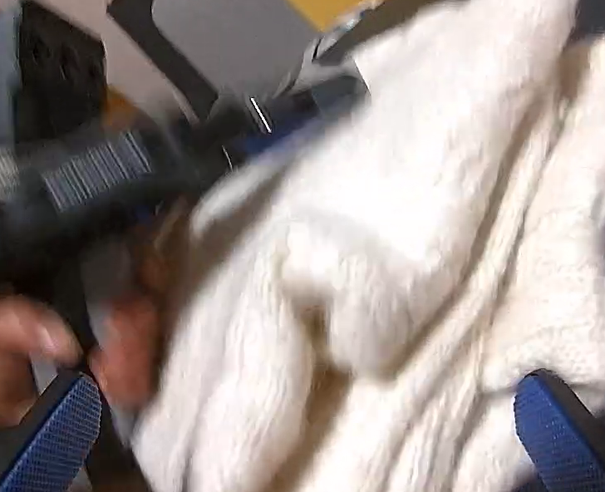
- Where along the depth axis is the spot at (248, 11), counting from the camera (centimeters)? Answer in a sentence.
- The depth of the spot at (248, 11) is 116.8 cm.
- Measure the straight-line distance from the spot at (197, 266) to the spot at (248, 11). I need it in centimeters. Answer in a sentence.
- The segment joining the spot at (197, 266) and the spot at (248, 11) has a length of 115.3 cm.
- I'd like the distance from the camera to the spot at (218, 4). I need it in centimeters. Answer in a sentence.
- The spot at (218, 4) appears at a camera distance of 118.9 cm.
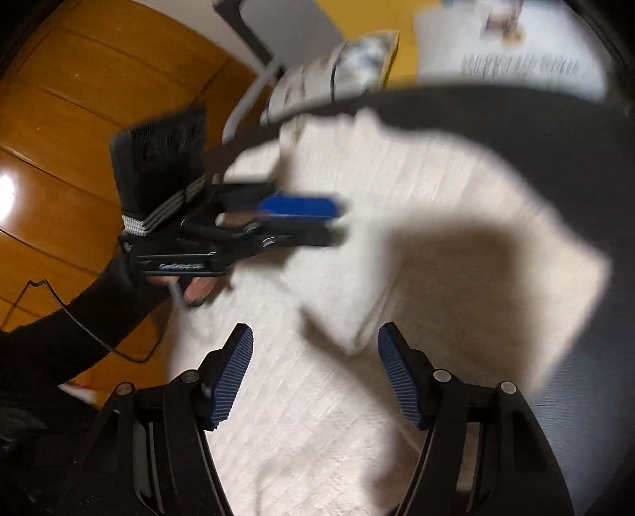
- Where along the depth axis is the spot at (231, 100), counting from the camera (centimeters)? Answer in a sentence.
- The depth of the spot at (231, 100) is 121.0 cm.
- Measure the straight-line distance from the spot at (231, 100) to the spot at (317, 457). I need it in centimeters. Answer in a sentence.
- The segment joining the spot at (231, 100) and the spot at (317, 457) has a length of 165.5 cm.
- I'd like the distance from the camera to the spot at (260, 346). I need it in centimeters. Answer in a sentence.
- The spot at (260, 346) appears at a camera distance of 21.6 cm.
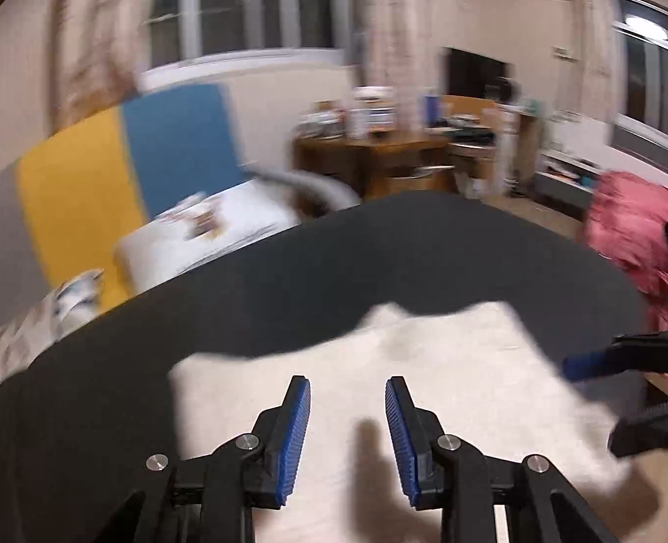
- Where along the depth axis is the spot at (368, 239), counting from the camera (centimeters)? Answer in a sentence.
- The depth of the spot at (368, 239) is 47.4 cm.
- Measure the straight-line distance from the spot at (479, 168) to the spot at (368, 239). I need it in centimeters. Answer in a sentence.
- The segment joining the spot at (479, 168) and the spot at (368, 239) has a length of 167.0 cm.
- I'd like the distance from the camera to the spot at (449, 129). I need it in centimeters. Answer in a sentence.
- The spot at (449, 129) appears at a camera distance of 152.9 cm.
